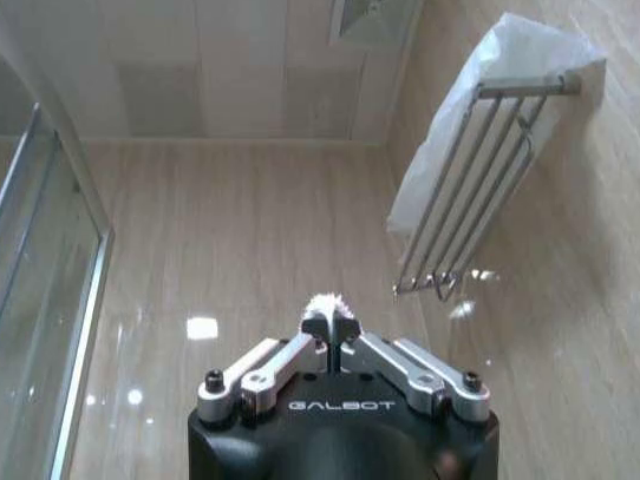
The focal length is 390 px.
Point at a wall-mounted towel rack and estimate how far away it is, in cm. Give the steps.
Pixel: (490, 155)
Edge pixels: (398, 294), (535, 78)
Size in pixels = sqrt((535 - 398)^2 + (294 - 78)^2) = 256 px
Actual size: about 54.0 cm
Depth = focal length * actual size / size in pixels = 390 * 54.0 / 256 = 82.3 cm
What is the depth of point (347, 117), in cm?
158.4
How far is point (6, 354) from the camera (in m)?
0.807
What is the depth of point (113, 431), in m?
1.051
